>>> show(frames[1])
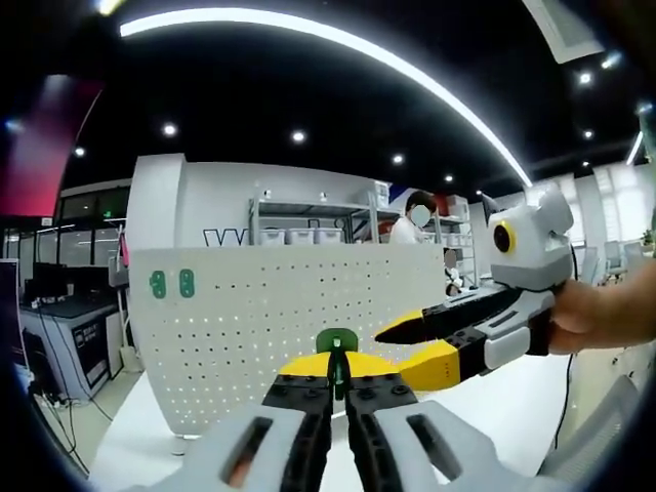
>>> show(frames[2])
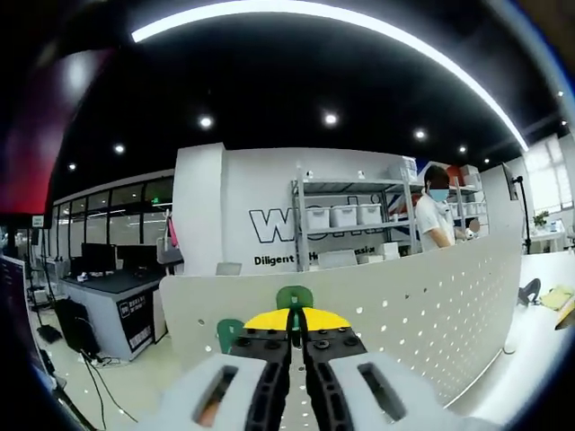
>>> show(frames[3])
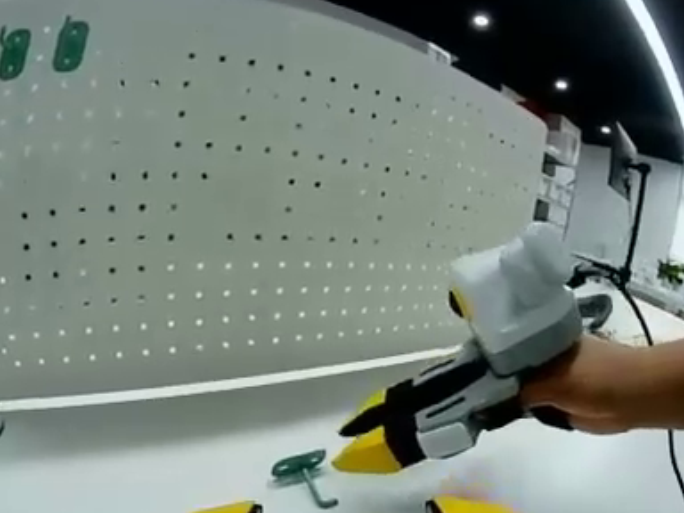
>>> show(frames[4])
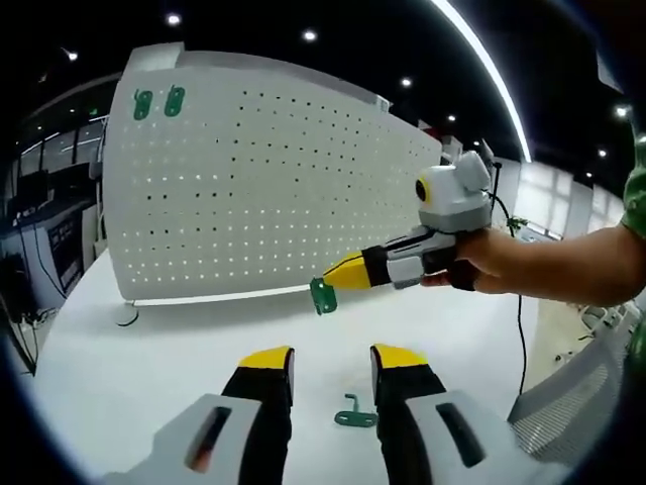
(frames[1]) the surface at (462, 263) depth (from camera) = 4.08 m
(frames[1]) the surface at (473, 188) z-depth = 4.45 m
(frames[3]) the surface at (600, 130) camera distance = 4.34 m
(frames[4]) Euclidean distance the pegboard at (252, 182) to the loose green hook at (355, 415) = 0.32 m
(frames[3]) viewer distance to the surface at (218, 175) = 0.30 m
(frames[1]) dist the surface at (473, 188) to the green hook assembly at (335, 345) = 5.80 m
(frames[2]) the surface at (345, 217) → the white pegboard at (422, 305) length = 2.04 m
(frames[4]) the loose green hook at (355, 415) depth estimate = 0.16 m
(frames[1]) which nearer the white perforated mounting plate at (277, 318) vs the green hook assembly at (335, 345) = the green hook assembly
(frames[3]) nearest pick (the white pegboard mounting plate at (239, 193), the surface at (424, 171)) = the white pegboard mounting plate at (239, 193)
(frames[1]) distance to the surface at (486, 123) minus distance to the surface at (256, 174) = -1.01 m
